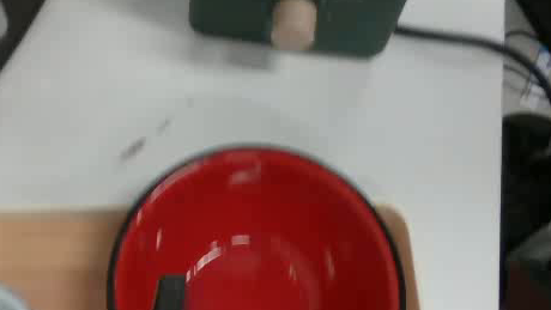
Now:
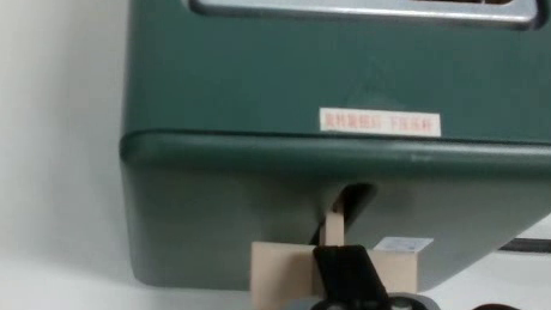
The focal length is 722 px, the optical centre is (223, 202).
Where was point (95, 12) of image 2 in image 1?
out of view
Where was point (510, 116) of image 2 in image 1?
out of view
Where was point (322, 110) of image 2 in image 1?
out of view
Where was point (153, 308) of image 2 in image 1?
[201, 50]
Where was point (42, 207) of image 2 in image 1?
out of view
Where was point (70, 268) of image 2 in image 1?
[150, 21]
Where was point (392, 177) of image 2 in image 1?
out of view
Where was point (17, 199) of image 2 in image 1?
out of view
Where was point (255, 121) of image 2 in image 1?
out of view
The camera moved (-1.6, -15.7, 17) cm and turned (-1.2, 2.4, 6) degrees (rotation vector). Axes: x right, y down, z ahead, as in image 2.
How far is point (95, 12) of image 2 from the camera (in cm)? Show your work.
Match in image 1: out of view, so can't triangulate
Estimated depth ≈ 36.5 cm
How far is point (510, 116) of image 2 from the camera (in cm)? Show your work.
Match in image 1: out of view, so can't triangulate
Estimated depth ≈ 18.2 cm
